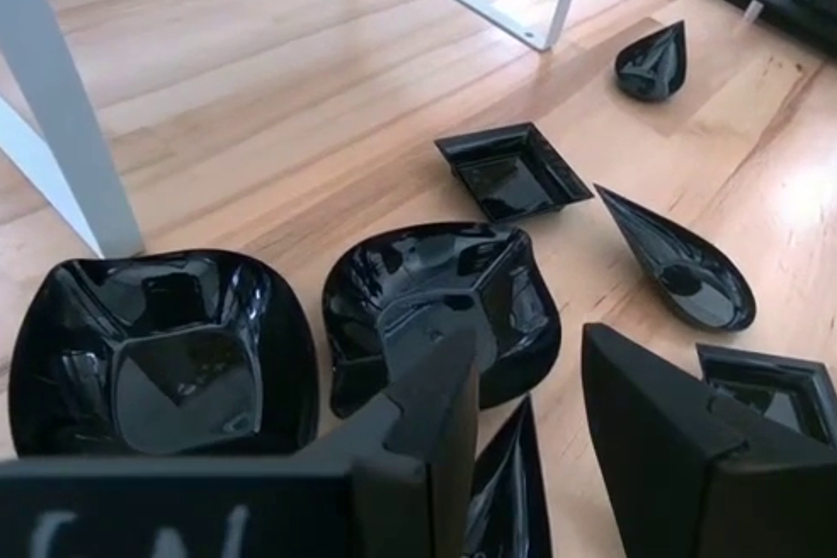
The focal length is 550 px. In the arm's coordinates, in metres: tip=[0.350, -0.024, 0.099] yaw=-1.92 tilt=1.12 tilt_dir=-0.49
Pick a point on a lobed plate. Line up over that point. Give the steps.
Lobed plate: at (438, 310)
Spot straight below the gripper: (430, 523)
Offset right in the picture: about -0.004 m
Offset up in the picture: about 0.079 m
Picture right, in the arm's axes = (cos(yaw), sin(yaw)) = (cos(-1.92), sin(-1.92)) = (-0.342, -0.940)
Picture up, in the arm's axes = (-sin(yaw), cos(yaw)) = (0.940, -0.342)
Move = offset right * picture right + offset up * picture up = -0.004 * (-0.342, -0.940) + 0.079 * (0.940, -0.342) = (0.076, -0.023) m
New position = tip + move = (0.350, -0.024) + (0.076, -0.023) = (0.426, -0.047) m
Length of the move = sqrt(0.076^2 + (-0.023)^2) = 0.079 m
Lined up before the move (within 0.02 m)? 0.079 >= 0.02, so no
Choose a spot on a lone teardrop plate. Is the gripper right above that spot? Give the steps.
Lone teardrop plate: at (650, 62)
Spot straight below the gripper: (430, 523)
Offset right in the picture: about 0.132 m
Offset up in the picture: about 0.310 m
Picture right, in the arm's axes = (cos(yaw), sin(yaw)) = (cos(-1.92), sin(-1.92)) = (-0.342, -0.940)
Picture up, in the arm's axes = (-sin(yaw), cos(yaw)) = (0.940, -0.342)
Move = offset right * picture right + offset up * picture up = 0.132 * (-0.342, -0.940) + 0.310 * (0.940, -0.342) = (0.246, -0.230) m
New position = tip + move = (0.350, -0.024) + (0.246, -0.230) = (0.596, -0.254) m
Length of the move = sqrt(0.246^2 + (-0.230)^2) = 0.337 m
Lined up (within 0.02 m)? 0.337 >= 0.02, so no
